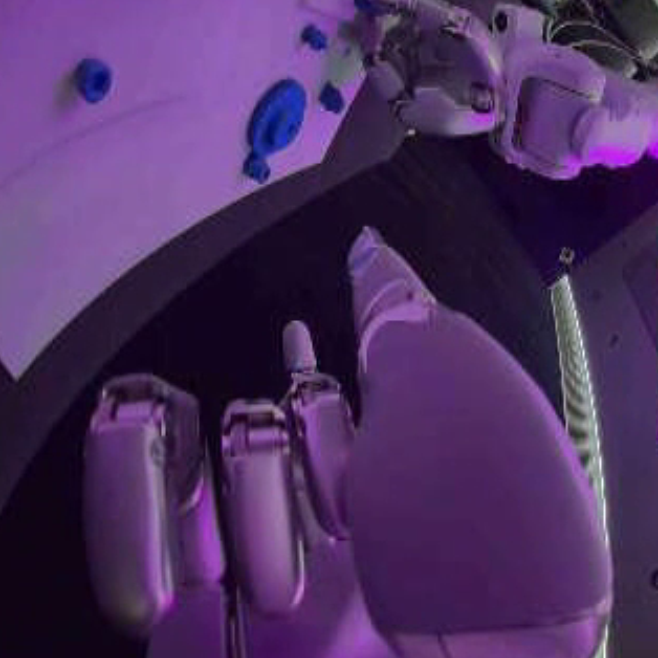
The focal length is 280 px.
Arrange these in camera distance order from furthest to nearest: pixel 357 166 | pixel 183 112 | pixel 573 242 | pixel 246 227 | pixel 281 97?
pixel 573 242 → pixel 357 166 → pixel 246 227 → pixel 281 97 → pixel 183 112

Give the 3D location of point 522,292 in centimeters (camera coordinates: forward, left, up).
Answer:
(165.0, -131.8, 23.9)

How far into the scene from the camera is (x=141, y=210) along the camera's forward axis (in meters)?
0.175

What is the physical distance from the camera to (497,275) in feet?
5.083

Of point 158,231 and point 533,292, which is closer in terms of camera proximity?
point 158,231

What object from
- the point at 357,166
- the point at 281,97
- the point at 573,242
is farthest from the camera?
the point at 573,242

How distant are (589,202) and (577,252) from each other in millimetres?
368

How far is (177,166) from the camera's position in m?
0.180

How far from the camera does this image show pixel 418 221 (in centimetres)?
131.5

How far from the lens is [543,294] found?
6.118ft

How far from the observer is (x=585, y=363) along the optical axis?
4.210ft

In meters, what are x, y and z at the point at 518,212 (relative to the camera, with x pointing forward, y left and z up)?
(1.943, -1.524, 0.827)

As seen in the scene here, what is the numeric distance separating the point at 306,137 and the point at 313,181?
13.9 cm

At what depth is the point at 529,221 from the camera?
1918 millimetres

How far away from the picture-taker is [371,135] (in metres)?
0.499

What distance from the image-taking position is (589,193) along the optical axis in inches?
62.06

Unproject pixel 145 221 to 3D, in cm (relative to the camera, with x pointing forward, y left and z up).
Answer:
(18.5, 13.6, 6.5)

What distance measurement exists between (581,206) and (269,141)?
2.603 metres

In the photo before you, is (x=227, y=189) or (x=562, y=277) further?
(x=562, y=277)

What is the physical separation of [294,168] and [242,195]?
0.089 m

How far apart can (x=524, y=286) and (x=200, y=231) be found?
210.4cm

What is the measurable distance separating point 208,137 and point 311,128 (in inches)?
5.98

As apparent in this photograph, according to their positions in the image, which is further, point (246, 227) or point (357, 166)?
point (357, 166)
